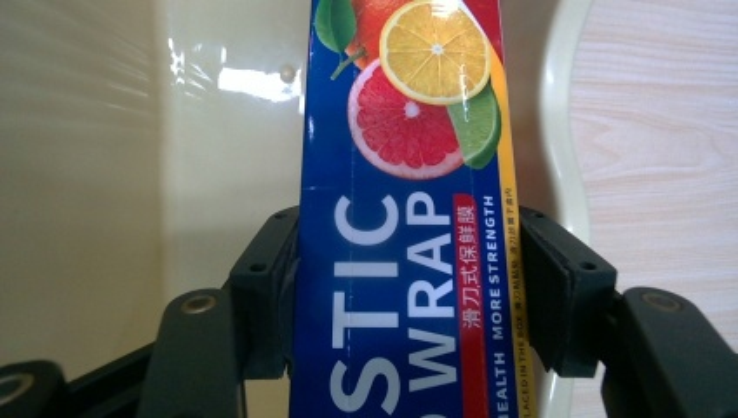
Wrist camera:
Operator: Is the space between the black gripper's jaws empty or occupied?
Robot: Occupied
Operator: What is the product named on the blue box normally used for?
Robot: Covering and wrapping food
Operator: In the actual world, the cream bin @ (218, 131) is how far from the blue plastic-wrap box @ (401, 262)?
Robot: 6.9in.
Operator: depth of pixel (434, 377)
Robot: 3.1in.
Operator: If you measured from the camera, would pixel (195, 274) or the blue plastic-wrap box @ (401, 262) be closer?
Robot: The blue plastic-wrap box @ (401, 262).
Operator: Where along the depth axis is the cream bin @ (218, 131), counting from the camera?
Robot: 8.6in.
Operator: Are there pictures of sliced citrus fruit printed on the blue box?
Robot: Yes, there are
